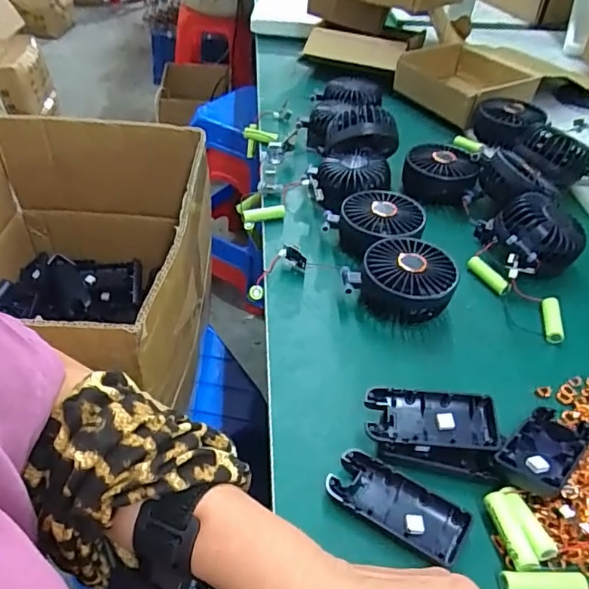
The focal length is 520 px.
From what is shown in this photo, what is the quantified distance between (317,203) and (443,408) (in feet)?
1.004

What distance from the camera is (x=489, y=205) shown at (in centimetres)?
63.8

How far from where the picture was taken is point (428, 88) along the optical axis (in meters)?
0.812

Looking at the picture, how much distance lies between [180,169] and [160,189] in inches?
1.83

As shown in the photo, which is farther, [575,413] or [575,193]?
[575,193]

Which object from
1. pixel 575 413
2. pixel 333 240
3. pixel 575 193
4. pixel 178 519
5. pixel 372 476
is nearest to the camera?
pixel 178 519

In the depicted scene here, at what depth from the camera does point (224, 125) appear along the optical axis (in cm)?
130.2

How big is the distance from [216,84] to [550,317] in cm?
189.0

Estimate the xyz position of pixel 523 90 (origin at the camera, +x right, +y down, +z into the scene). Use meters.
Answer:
(0.325, -0.288, 0.808)

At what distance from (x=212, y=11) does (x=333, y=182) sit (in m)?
1.715

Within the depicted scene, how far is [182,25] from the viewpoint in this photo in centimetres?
226.8

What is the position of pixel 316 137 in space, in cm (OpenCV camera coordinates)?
(2.7, -20.8, 72.6)

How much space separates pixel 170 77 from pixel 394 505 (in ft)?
7.250

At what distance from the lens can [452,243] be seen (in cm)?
60.3

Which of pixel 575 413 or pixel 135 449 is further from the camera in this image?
pixel 575 413

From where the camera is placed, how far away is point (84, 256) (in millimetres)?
730

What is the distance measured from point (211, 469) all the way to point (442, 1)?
899 millimetres

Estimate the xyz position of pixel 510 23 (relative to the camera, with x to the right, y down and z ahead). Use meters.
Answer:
(0.453, -0.569, 1.208)

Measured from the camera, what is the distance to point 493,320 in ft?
1.665

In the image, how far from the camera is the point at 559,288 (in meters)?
0.561

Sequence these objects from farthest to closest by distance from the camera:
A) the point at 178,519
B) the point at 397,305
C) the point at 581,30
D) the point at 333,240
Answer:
the point at 581,30 > the point at 333,240 > the point at 397,305 > the point at 178,519

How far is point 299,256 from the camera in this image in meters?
0.536
